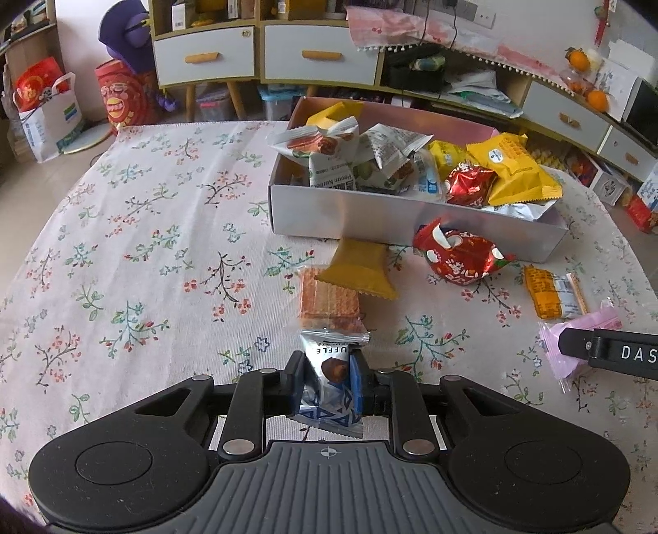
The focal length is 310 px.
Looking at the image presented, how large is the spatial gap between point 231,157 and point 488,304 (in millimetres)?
289

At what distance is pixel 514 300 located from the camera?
213 millimetres

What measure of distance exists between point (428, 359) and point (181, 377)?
15.3cm

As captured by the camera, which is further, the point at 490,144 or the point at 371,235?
the point at 490,144

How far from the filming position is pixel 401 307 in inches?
7.99

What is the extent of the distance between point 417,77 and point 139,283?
0.994 m

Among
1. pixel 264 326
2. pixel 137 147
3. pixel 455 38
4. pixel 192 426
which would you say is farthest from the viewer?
pixel 455 38

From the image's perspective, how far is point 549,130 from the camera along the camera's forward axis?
86.2cm

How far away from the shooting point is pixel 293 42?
2.401 feet

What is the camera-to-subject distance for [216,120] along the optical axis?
39.34 inches

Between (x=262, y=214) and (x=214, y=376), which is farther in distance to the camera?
(x=262, y=214)

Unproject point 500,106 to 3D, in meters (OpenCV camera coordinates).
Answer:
(0.599, -0.624, 0.826)

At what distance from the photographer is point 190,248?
0.737ft

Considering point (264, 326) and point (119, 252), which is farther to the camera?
point (119, 252)

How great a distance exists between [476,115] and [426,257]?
39.07 inches

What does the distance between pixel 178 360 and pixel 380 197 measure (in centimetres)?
16.9

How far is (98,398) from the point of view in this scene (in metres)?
0.147

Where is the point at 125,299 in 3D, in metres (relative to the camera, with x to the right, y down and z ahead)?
(-0.153, 0.012, 0.193)

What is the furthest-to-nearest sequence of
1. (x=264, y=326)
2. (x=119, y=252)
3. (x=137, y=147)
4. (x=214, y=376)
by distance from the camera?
(x=137, y=147) > (x=119, y=252) > (x=264, y=326) > (x=214, y=376)

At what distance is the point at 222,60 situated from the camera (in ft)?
2.498

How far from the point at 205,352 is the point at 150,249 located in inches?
4.38

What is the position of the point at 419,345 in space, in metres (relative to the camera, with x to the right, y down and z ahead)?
(0.057, 0.039, 0.187)

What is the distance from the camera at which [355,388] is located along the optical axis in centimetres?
11.0
